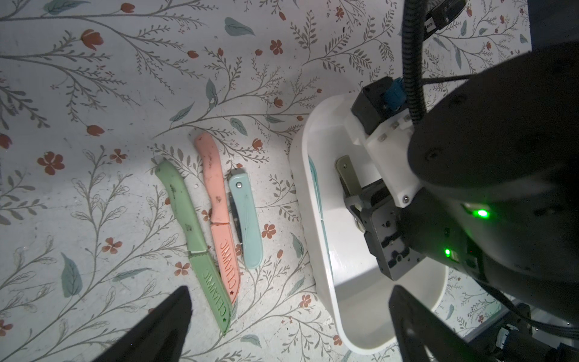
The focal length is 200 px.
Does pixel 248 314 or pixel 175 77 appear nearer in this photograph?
pixel 175 77

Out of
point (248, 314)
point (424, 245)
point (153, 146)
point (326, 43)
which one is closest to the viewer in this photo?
point (424, 245)

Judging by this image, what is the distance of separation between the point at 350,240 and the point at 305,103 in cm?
17.5

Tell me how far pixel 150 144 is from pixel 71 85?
72 mm

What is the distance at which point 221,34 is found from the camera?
21.5 centimetres

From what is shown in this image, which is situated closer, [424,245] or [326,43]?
[424,245]

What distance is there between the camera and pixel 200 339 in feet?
0.678

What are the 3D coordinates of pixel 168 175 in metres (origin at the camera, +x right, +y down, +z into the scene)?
(-0.112, -0.005, 0.188)

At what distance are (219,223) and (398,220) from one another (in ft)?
0.557

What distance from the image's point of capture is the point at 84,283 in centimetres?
17.4

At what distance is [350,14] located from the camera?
273 millimetres

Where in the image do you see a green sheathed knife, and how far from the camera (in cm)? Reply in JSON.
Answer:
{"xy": [191, 225], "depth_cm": 19.4}

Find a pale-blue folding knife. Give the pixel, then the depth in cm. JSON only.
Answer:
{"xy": [244, 219], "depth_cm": 21.4}

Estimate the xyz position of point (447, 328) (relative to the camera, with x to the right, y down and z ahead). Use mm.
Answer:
(54, 47, 69)

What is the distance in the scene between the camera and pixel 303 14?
0.815 feet

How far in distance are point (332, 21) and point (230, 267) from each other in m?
0.307

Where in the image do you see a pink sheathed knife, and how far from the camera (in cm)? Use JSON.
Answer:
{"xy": [216, 200], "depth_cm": 20.4}

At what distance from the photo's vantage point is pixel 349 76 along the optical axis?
272 millimetres

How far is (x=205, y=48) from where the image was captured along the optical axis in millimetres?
209

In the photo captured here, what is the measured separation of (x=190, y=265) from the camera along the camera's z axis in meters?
0.204
